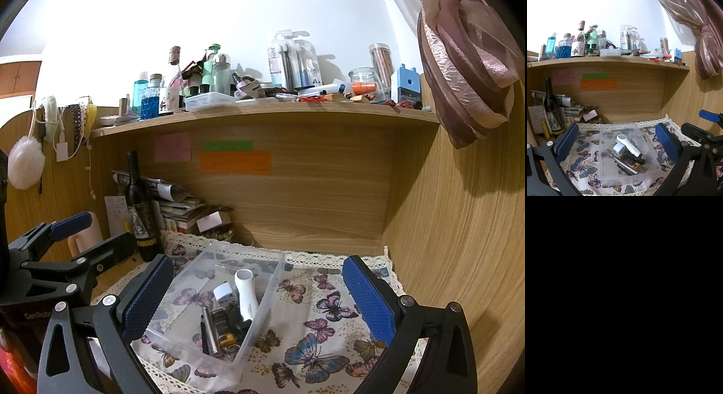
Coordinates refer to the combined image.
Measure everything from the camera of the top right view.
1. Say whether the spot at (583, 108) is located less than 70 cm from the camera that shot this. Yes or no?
Yes.
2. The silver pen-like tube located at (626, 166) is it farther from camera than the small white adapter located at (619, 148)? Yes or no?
No.
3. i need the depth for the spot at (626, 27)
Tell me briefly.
39.4 cm.
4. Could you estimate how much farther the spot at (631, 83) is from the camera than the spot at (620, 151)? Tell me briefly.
About 23.2 cm further away.
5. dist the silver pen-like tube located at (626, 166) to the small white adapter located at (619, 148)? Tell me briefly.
I'd say 7.4 cm.
